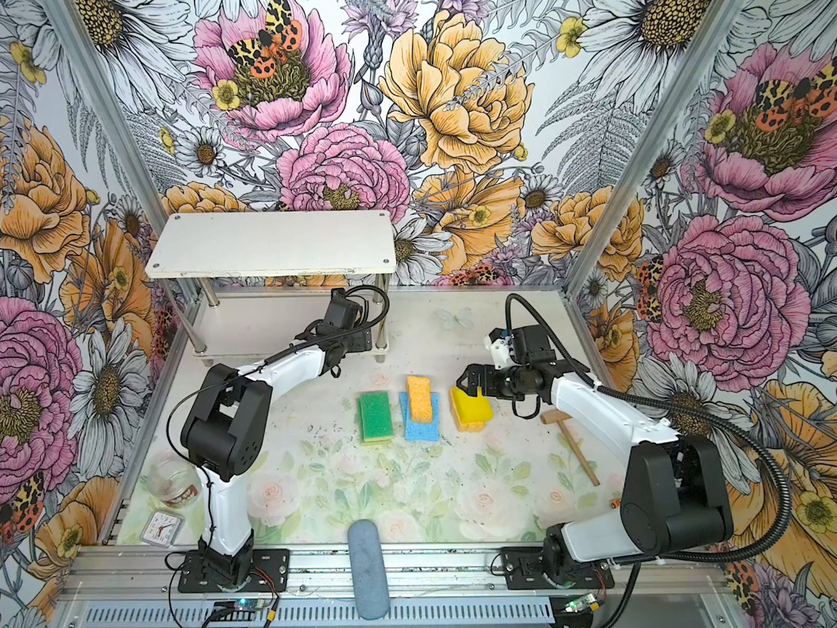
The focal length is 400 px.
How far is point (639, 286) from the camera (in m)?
0.986
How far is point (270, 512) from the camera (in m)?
0.819
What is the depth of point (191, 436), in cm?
52.4
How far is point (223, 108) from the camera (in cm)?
88.3
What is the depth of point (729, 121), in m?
0.745
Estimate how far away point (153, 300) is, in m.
1.055
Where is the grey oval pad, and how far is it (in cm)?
(369, 576), 71.4 cm
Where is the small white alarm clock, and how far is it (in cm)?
(160, 528), 77.9 cm
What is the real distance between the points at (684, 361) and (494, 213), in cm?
55.7
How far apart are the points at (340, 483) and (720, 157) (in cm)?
99.7
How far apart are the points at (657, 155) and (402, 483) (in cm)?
95.4
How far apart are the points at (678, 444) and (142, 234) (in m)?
1.153
